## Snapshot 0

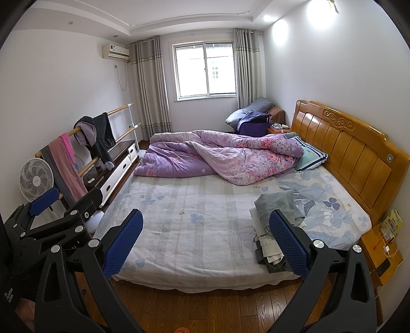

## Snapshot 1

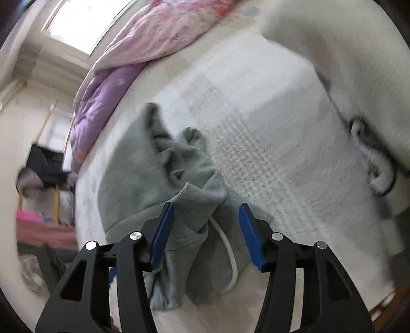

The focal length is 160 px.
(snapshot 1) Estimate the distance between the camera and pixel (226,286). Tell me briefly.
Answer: 0.17 metres from the camera.
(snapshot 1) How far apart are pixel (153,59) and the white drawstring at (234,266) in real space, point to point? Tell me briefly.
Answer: They're about 0.69 metres apart.
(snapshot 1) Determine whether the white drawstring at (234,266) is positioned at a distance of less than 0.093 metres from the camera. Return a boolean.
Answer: False
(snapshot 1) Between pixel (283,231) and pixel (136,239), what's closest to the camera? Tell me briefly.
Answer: Pixel (136,239) is the nearer one.
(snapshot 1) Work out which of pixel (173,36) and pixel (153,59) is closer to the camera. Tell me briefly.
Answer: Pixel (173,36) is closer.
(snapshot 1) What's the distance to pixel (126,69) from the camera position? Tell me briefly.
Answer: The camera is 0.52 metres from pixel (126,69).
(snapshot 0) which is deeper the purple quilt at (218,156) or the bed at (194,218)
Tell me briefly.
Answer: The purple quilt, I'd say.
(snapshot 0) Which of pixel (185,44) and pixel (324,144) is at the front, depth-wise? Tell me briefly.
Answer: Pixel (324,144), by the look of it.
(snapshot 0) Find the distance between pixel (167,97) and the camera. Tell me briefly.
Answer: Maybe 3.30 metres.
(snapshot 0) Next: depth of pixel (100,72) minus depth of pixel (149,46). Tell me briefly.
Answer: Looks like -0.67 metres.
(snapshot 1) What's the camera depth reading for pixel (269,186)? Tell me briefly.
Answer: Around 0.18 metres.
